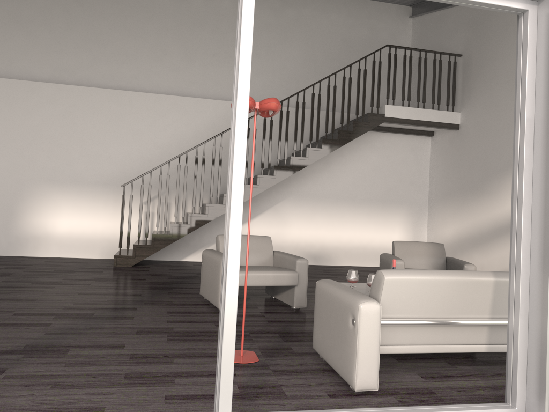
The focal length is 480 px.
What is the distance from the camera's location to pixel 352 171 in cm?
938

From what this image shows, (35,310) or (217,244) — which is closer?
(35,310)

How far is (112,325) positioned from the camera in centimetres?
393

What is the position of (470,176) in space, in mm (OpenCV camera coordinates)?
(3458, -201, 8383)

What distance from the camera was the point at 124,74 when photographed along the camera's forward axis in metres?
9.47

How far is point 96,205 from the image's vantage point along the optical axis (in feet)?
27.3

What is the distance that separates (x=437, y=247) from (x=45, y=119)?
6.68m

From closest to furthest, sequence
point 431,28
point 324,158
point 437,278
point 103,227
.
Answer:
1. point 437,278
2. point 103,227
3. point 324,158
4. point 431,28

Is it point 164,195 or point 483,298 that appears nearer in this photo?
point 483,298

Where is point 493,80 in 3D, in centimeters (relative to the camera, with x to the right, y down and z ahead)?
(366, -179, 794)

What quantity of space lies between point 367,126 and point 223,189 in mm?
2854

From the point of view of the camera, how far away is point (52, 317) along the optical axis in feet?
13.4

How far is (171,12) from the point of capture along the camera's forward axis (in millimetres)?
9714

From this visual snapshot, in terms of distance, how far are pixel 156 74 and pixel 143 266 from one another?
13.5 feet

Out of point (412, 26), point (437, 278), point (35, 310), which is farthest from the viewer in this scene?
point (412, 26)

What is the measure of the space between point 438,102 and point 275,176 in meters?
3.38

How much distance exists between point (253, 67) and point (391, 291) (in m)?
8.00

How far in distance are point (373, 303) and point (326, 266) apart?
6291 mm

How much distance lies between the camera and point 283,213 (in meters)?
9.05

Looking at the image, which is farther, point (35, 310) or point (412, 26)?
point (412, 26)

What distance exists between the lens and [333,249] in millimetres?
9236

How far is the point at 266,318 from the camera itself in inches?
175

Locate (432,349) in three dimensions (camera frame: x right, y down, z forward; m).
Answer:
(0.97, 1.00, 2.93)
